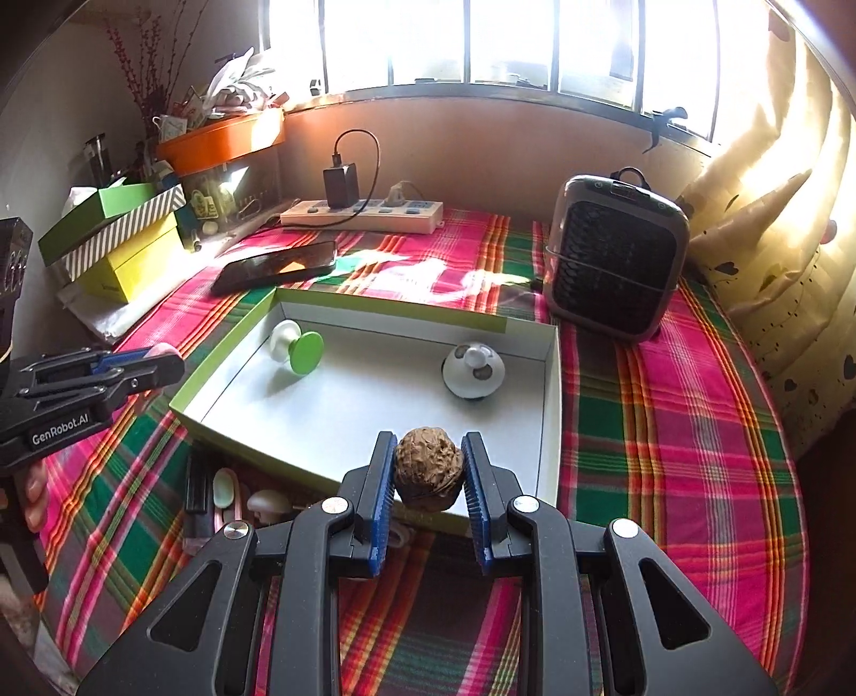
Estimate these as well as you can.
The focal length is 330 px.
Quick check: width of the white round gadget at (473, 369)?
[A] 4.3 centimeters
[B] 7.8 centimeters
[A] 4.3 centimeters
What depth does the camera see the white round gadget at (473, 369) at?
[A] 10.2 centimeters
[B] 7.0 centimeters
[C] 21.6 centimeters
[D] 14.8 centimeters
[C] 21.6 centimeters
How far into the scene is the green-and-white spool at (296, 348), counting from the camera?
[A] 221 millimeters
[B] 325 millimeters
[A] 221 millimeters
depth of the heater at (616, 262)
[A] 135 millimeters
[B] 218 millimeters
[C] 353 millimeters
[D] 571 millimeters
[B] 218 millimeters
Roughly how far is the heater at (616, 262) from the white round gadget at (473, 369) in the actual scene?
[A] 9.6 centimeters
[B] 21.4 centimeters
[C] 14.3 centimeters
[C] 14.3 centimeters
